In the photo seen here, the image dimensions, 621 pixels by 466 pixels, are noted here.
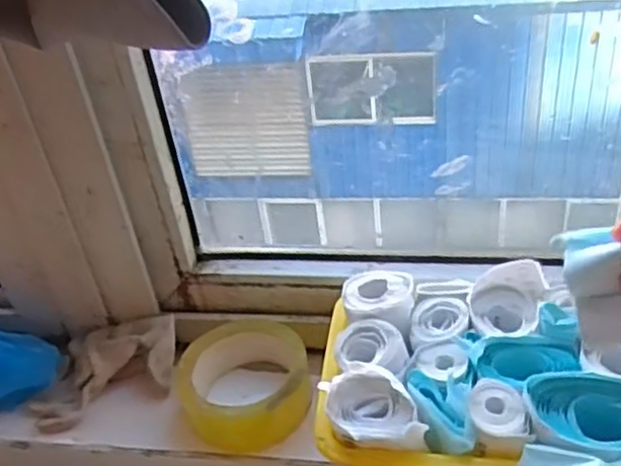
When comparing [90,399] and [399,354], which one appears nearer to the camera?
[399,354]

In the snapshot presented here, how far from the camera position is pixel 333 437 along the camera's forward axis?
0.507 metres

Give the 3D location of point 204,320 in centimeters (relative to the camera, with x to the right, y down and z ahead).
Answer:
(-9.9, 8.1, 67.5)

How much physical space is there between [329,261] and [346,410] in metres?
0.159

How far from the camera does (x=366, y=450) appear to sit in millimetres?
504

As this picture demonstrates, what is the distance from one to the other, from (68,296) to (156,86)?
0.232m

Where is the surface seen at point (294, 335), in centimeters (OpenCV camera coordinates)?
(-1.4, 8.8, 62.0)

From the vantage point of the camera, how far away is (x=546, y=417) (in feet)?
1.608

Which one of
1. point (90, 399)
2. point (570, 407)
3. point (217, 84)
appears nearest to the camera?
point (570, 407)

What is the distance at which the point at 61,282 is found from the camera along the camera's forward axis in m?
0.655

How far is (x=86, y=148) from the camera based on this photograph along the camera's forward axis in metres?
0.561

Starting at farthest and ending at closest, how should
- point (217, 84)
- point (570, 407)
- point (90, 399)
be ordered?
point (90, 399) → point (217, 84) → point (570, 407)

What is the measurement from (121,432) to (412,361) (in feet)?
0.852

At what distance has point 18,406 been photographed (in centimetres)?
64.2

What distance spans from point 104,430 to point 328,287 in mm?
225

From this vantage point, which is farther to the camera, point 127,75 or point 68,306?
point 68,306

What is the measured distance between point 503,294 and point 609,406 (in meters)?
0.118

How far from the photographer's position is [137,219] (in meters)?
0.611

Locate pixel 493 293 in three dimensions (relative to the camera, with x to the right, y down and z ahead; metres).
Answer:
(0.144, 0.047, 0.571)

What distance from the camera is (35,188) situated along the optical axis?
0.583m

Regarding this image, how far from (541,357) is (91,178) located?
37.1cm

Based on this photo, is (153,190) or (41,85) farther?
(153,190)

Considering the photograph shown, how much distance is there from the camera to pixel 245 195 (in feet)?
2.053
